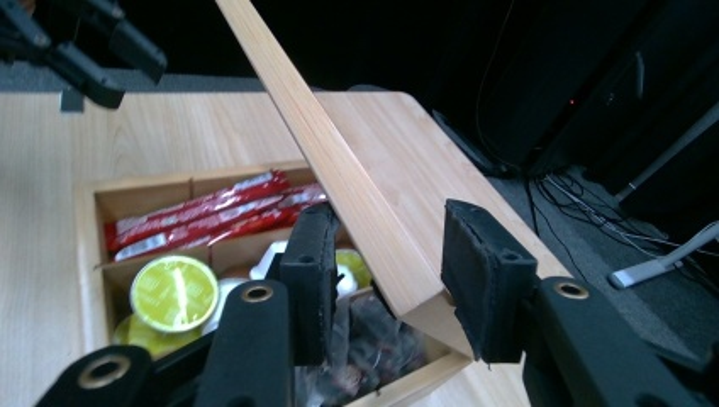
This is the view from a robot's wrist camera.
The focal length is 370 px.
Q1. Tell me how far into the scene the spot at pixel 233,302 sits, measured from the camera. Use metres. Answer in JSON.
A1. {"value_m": 0.06}

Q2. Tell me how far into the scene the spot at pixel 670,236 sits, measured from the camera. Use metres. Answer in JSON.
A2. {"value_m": 1.81}

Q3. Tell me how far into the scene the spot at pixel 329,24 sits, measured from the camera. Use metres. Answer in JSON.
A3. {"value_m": 1.36}

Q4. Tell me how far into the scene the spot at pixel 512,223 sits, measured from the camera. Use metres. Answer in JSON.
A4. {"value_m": 0.51}

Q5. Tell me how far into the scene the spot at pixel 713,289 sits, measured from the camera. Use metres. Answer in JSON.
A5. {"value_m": 1.68}

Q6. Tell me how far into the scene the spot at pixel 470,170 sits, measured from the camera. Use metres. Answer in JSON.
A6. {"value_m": 0.57}

